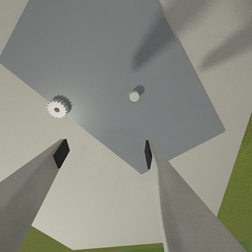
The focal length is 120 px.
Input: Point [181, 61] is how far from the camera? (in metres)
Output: 0.177 metres
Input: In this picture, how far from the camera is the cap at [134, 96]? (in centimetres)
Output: 19.3 centimetres
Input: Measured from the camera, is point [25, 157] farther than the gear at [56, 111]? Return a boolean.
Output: True
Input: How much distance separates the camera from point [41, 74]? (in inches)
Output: 7.3 inches
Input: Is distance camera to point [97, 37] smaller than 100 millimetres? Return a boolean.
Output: False
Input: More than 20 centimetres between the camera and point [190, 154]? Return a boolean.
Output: True
